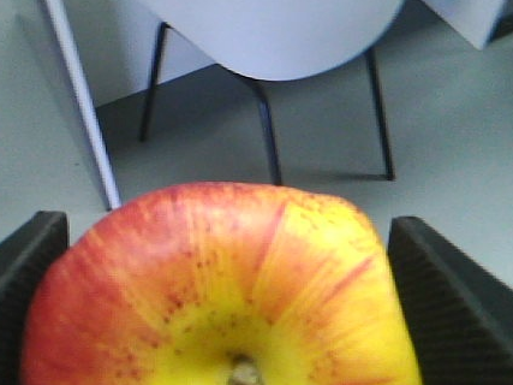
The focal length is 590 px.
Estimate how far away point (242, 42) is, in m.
0.940
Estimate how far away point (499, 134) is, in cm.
156.0
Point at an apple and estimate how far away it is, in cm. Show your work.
Pixel: (222, 291)
Endpoints: (35, 299), (398, 299)
Size in the image = 398 - 35 = 363 px
Physical size ≈ 6.0 cm
Distance from the camera = focal length * physical size / size in the image = 590 * 6.0 / 363 = 9.8 cm
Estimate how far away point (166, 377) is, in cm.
9.3
